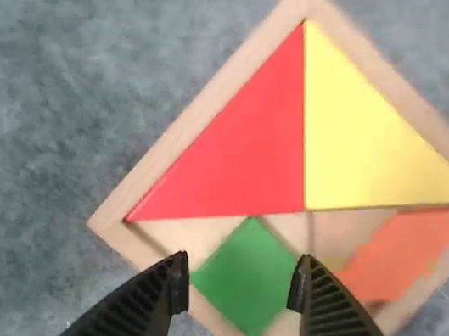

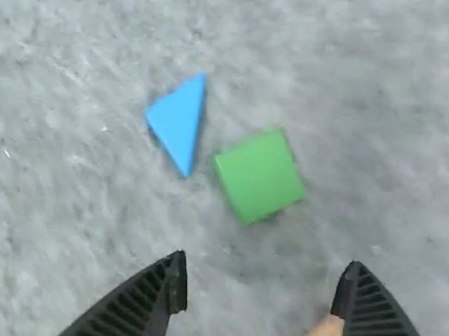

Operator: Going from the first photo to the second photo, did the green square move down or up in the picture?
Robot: up
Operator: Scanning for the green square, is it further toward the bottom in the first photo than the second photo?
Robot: yes
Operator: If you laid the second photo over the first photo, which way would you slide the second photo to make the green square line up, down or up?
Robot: down
